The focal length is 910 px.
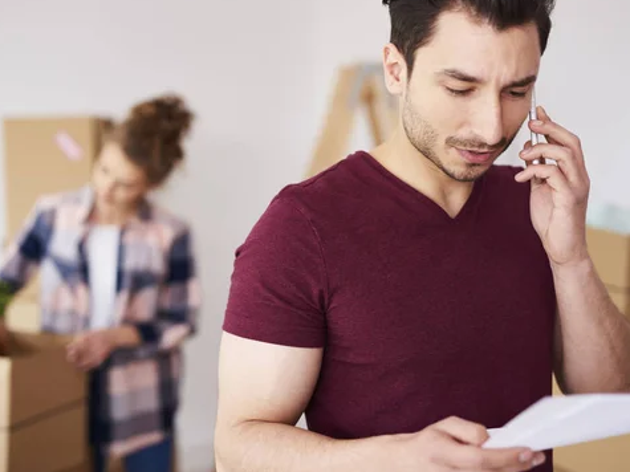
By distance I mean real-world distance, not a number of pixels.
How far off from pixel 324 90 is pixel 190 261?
1553mm

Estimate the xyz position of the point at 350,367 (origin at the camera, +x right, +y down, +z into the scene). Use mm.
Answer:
(45, 164, 1138)

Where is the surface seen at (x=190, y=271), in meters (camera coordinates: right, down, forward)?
(-0.36, 0.10, 2.66)

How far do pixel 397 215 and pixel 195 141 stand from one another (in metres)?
2.73

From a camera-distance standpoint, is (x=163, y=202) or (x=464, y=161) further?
(x=163, y=202)

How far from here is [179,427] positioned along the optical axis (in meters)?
3.91

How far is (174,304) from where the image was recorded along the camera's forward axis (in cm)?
264

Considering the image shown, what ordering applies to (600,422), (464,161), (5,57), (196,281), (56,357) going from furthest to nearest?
1. (5,57)
2. (196,281)
3. (56,357)
4. (464,161)
5. (600,422)

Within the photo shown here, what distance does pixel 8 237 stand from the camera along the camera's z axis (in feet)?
10.1

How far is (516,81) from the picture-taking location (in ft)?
3.65

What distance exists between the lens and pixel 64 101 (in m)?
3.59

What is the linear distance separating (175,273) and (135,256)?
0.51 ft

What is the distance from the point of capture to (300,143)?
4050mm

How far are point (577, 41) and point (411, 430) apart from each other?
1743mm

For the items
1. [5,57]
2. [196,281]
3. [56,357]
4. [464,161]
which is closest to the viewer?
[464,161]

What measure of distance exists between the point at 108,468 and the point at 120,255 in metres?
0.60

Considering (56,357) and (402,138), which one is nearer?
(402,138)

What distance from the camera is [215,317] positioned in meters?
3.91

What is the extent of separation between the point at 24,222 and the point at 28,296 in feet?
0.82

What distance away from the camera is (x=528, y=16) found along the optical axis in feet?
3.69

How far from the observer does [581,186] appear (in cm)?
120

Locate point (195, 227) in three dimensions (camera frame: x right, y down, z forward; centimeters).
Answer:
(-50, -4, 385)

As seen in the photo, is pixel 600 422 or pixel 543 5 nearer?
pixel 600 422
